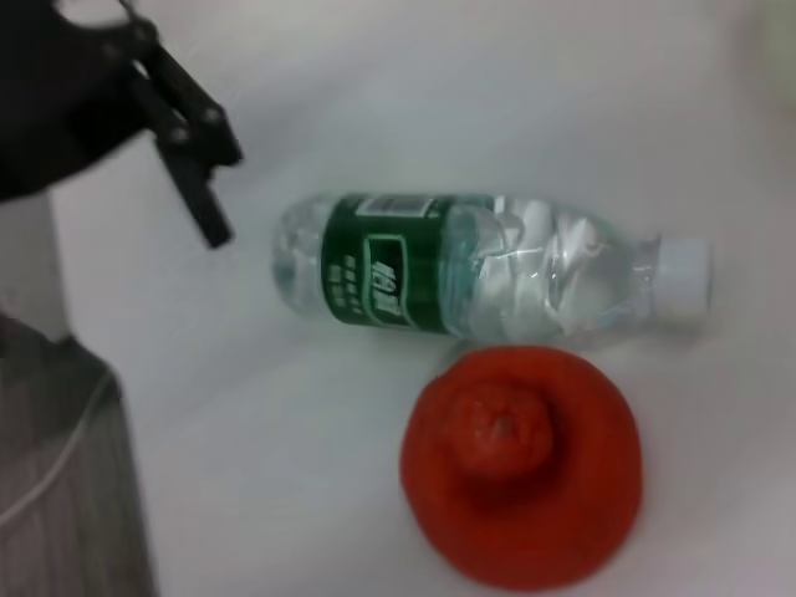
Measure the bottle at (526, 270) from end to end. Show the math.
True size: about 17.6 cm
Opposite edges: (272, 258), (710, 279)
Size in the image = sqrt((710 - 272)^2 + (279 - 258)^2) = 439 px
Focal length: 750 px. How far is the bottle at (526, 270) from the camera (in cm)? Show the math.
Depth = focal length * true size / size in the image = 750 * 17.6 / 439 = 30.1 cm
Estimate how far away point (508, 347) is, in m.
0.304
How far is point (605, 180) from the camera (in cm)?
33.6
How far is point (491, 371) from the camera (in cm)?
30.5
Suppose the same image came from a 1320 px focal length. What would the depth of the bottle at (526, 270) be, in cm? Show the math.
Depth = focal length * true size / size in the image = 1320 * 17.6 / 439 = 52.9 cm
